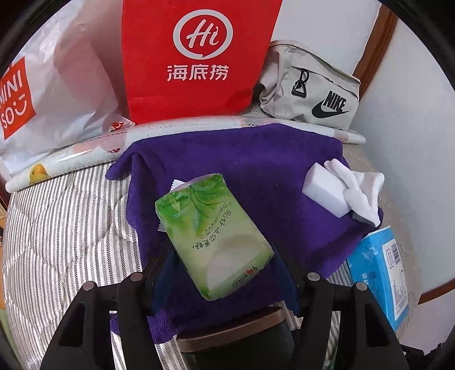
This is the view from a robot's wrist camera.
Input: With col = 1 - int(2 * x / width), which index would the white sponge at (x=324, y=191) get, column 0 or column 1?
Output: Column 0
Input: If this photo were rotated 180 degrees, would the white sponge at (x=324, y=191) end up right of centre?
Output: No
